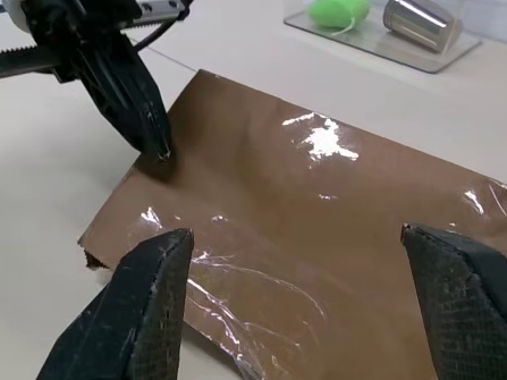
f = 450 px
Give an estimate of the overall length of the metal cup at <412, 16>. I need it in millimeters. 102
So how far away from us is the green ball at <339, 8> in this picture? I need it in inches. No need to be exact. 24
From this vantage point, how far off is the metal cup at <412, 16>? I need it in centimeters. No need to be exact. 58
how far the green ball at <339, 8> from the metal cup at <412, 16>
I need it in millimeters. 94
